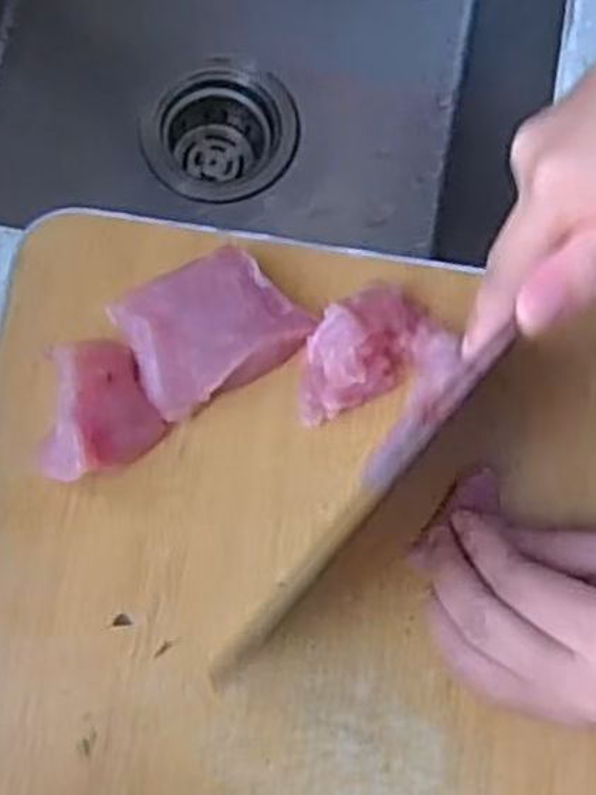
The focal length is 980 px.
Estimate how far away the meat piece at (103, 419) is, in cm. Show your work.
Edge pixels: (81, 340), (81, 478)
Real size ≈ 5.5 cm
Apparent size = 478 - 340 = 138 px
Depth = focal length × real size / apparent size = 980 × 5.5 / 138 = 39.1 cm
